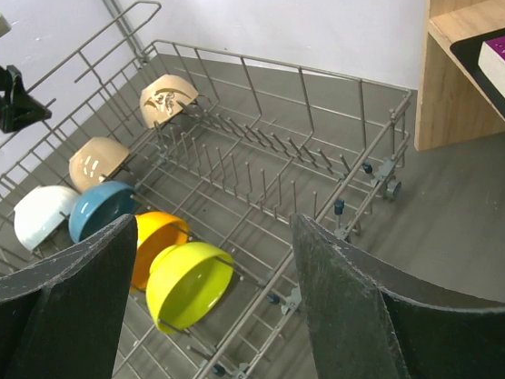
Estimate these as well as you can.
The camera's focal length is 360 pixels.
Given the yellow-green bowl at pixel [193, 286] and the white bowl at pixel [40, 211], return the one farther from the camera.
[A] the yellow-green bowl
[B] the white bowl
B
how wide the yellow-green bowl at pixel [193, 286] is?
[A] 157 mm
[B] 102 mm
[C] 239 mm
B
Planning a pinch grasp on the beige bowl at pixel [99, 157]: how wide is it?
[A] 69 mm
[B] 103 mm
B
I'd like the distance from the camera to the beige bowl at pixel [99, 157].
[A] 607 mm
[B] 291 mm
A
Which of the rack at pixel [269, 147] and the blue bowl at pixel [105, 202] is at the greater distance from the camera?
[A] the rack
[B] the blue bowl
A
